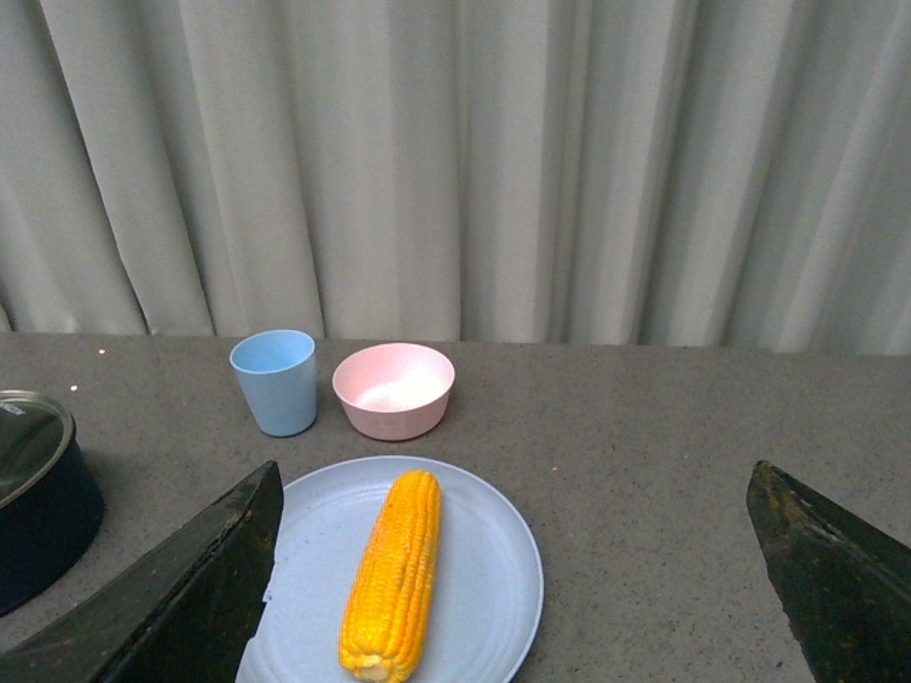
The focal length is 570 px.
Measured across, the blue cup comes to 0.07 m.
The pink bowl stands 0.04 m high.
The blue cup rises 0.08 m from the table.
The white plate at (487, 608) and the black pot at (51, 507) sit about 0.31 m from each other.
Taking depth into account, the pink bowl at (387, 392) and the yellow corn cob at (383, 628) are 0.31 m apart.
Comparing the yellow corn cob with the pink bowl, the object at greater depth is the pink bowl.
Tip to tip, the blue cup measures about 0.10 m.
